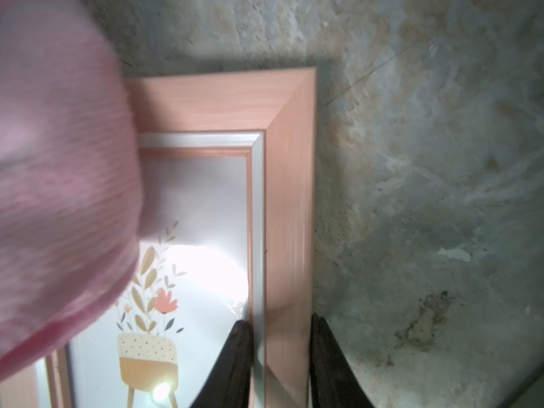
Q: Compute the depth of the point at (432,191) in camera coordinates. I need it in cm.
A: 8.5 centimetres
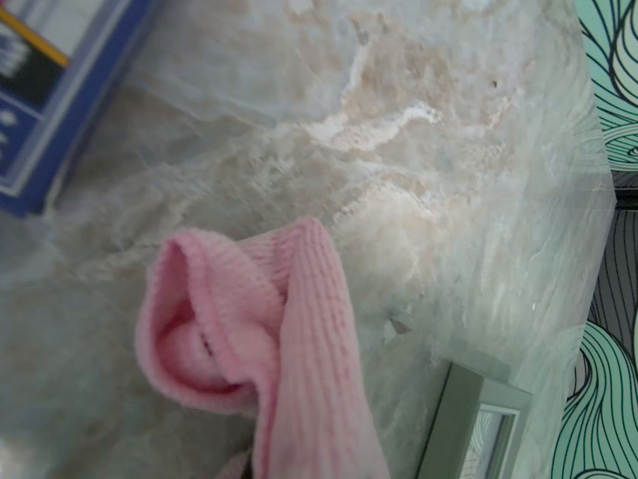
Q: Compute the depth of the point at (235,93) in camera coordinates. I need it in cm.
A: 8.4 centimetres
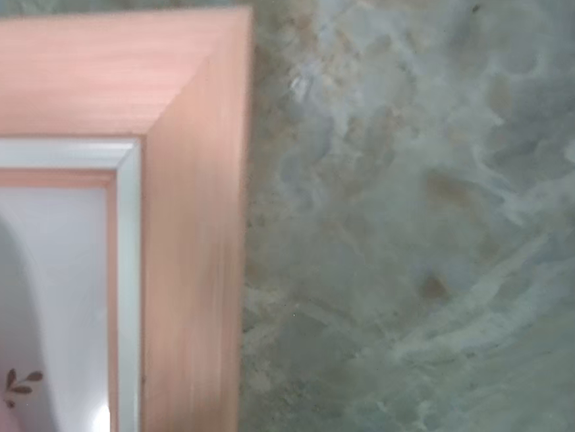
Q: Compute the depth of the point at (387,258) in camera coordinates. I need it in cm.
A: 9.0 centimetres
